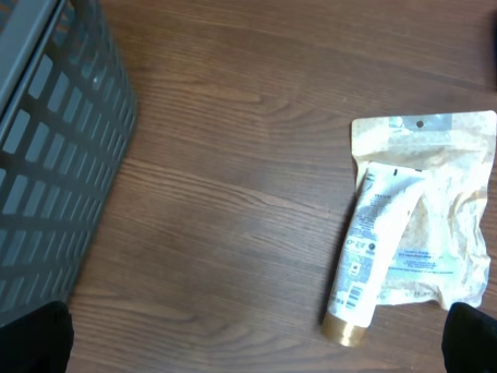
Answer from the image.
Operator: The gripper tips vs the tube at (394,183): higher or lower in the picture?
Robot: lower
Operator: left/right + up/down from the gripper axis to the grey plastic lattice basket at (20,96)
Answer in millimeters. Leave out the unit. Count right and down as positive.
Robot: [-126, -38]
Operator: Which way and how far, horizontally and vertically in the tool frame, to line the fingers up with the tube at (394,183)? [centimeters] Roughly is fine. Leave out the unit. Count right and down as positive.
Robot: [17, 10]
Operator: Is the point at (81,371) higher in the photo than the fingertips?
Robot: no
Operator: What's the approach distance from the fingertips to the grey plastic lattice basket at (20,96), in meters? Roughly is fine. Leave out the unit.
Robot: 0.12
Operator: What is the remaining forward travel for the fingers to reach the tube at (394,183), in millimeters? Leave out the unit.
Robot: 311
